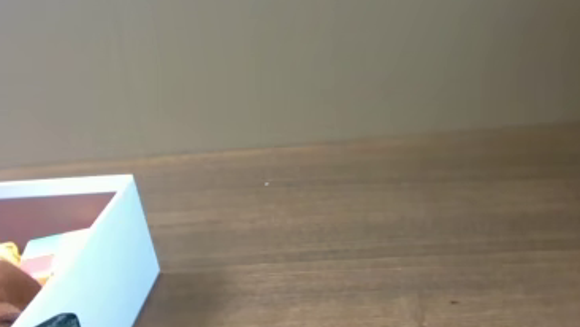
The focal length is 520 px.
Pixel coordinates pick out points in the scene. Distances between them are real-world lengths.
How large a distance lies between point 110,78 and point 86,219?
0.250 meters

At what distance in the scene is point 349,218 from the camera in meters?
0.477

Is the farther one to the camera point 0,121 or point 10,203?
point 0,121

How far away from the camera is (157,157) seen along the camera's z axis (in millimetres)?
649

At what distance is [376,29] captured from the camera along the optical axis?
0.571m

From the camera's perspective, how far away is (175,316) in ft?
1.276

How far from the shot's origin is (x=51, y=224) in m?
0.426

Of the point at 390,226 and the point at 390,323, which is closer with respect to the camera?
the point at 390,323

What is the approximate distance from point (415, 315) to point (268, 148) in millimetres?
328

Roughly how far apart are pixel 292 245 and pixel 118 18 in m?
0.330

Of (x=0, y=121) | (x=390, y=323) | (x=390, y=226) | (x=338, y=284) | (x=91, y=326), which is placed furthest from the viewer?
(x=0, y=121)

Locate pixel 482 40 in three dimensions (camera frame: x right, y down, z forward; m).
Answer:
(0.222, -0.141, 0.568)

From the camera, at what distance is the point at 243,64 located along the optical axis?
0.600m

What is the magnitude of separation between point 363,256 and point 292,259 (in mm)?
59

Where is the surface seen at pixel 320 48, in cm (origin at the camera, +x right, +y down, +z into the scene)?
(3.7, -13.1, 58.5)

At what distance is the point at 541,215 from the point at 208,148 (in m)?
0.394

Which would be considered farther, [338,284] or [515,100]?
[515,100]

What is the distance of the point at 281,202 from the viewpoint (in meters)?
0.517

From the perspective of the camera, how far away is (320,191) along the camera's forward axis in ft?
1.729

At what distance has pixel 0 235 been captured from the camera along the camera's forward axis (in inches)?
17.10

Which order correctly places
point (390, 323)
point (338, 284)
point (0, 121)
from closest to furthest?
point (390, 323)
point (338, 284)
point (0, 121)

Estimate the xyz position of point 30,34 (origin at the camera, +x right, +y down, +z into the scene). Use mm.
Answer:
(-286, -145, 602)

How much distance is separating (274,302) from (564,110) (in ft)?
1.455
